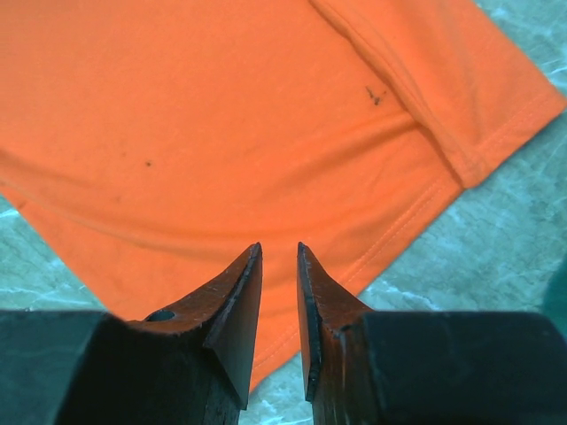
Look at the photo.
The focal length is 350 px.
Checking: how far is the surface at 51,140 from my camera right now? The camera is separated from the surface at 51,140 by 11.0 inches.
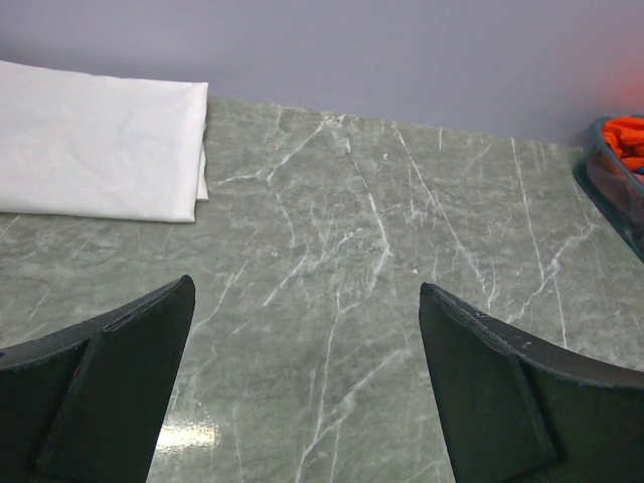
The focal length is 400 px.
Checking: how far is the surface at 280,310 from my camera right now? The camera is separated from the surface at 280,310 by 16.7 inches.
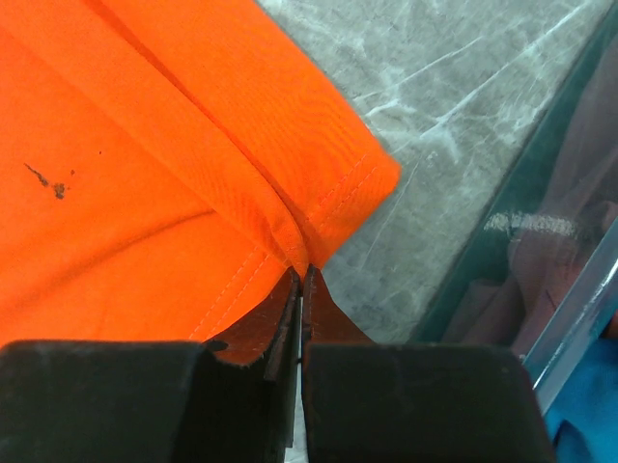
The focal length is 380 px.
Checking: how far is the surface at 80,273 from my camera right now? The camera is separated from the surface at 80,273 by 5.7 inches.
